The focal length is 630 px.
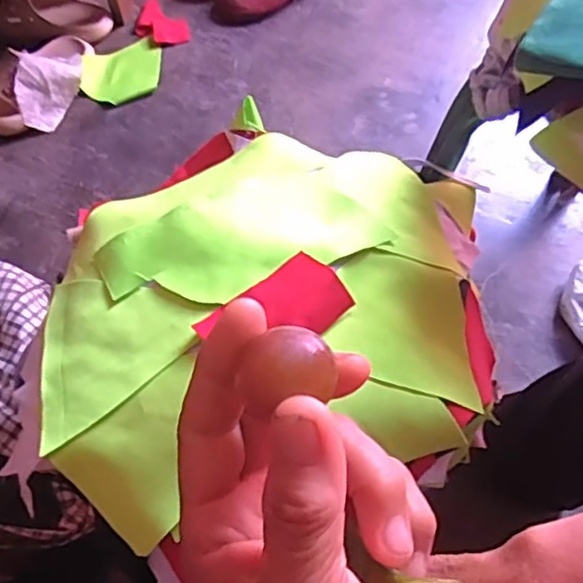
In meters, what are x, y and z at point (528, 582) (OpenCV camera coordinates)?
(0.115, 0.142, 0.302)

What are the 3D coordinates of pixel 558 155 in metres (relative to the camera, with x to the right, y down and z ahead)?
(0.180, -0.091, 0.450)

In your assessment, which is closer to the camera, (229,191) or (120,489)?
(120,489)

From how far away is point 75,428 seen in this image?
0.418 meters

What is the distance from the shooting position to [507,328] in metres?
0.853

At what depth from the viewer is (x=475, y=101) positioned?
551 millimetres

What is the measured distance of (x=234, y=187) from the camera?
1.661 feet

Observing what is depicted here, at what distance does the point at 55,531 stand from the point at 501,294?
2.089 feet

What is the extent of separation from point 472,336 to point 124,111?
0.729 metres

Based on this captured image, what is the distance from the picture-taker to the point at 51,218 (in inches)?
35.35

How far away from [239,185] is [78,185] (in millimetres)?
506

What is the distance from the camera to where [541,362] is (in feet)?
2.692

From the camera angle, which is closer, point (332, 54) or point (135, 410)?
point (135, 410)

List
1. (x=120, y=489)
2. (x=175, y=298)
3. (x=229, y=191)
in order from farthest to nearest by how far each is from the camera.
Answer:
1. (x=229, y=191)
2. (x=175, y=298)
3. (x=120, y=489)

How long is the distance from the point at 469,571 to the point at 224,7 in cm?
102.0

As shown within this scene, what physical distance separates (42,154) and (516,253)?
0.711 m

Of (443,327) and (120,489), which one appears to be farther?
(443,327)

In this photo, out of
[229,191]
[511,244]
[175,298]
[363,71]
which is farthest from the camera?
[363,71]

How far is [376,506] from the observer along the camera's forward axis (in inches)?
7.22

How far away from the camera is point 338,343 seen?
430 millimetres

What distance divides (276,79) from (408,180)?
58.5 centimetres

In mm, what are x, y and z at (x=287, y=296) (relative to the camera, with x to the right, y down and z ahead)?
(-3, 4, 442)

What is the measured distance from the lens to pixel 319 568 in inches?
6.03
